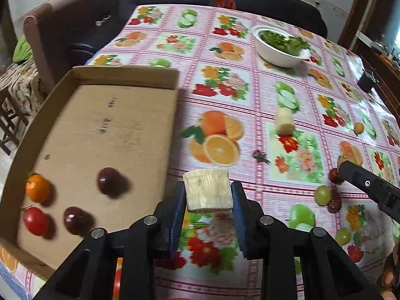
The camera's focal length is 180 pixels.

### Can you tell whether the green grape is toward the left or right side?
right

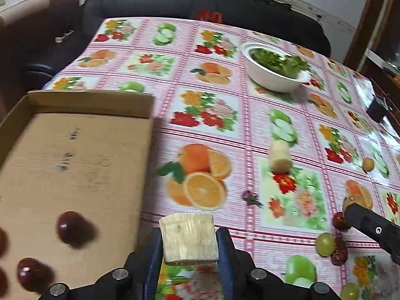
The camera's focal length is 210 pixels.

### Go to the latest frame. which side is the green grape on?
right

